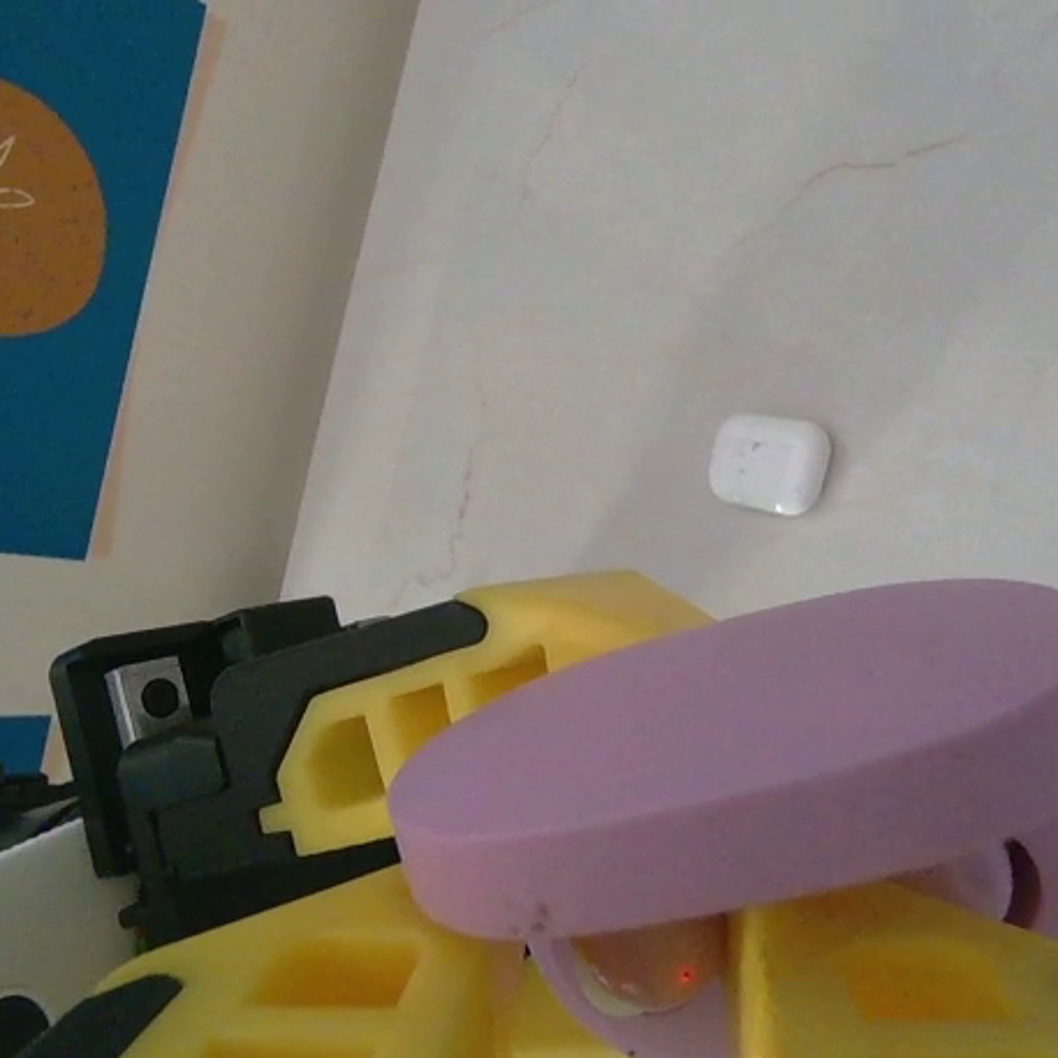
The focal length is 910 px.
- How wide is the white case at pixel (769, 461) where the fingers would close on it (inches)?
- 2.2 inches
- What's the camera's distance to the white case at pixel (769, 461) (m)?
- 0.423 meters
